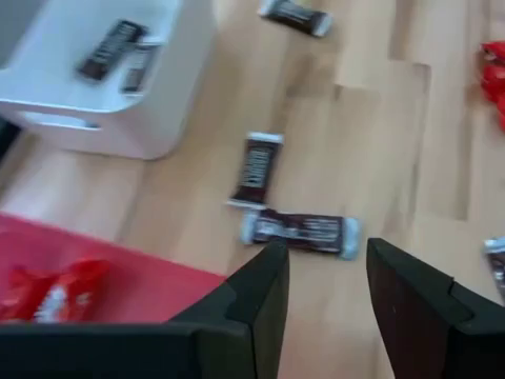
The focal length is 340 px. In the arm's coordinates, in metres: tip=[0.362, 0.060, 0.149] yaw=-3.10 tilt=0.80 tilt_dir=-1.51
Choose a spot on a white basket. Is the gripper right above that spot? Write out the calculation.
White basket: pixel (89, 119)
Spot straight below the gripper: (318, 310)
Offset right in the picture ≈ -0.155 m
Offset up in the picture ≈ 0.117 m
Picture right, in the arm's axes = (cos(yaw), sin(yaw)) = (cos(-3.10), sin(-3.10)) = (-0.999, -0.042)
Picture up, in the arm's axes = (-sin(yaw), cos(yaw)) = (0.042, -0.999)
Move = offset right · picture right + offset up · picture up = -0.155 · (-0.999, -0.042) + 0.117 · (0.042, -0.999) = (0.160, -0.110) m
New position = tip + move = (0.362, 0.060) + (0.160, -0.110) = (0.522, -0.050) m
Length of the move = √(0.160² + (-0.110)²) = 0.194 m
Lined up (within 0.02 m)? 0.194 ≥ 0.02, so no
